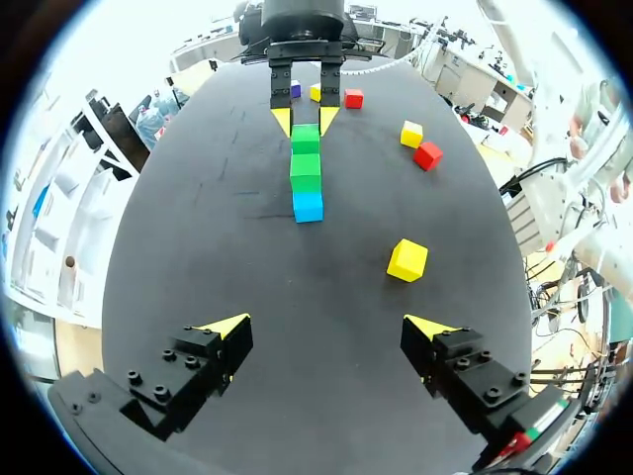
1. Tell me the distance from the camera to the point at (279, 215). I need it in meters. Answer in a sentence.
The depth of the point at (279, 215) is 0.239 m.
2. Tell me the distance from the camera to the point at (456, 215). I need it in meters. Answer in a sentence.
The depth of the point at (456, 215) is 0.247 m.
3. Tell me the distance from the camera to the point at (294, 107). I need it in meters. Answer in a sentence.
The depth of the point at (294, 107) is 0.331 m.
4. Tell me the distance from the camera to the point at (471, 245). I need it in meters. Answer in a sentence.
The depth of the point at (471, 245) is 0.229 m.
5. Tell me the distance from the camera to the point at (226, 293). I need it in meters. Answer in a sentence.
The depth of the point at (226, 293) is 0.202 m.
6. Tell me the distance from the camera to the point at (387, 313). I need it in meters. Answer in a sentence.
The depth of the point at (387, 313) is 0.198 m.
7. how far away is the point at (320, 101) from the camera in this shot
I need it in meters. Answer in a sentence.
From the lens, the point at (320, 101) is about 0.182 m away.
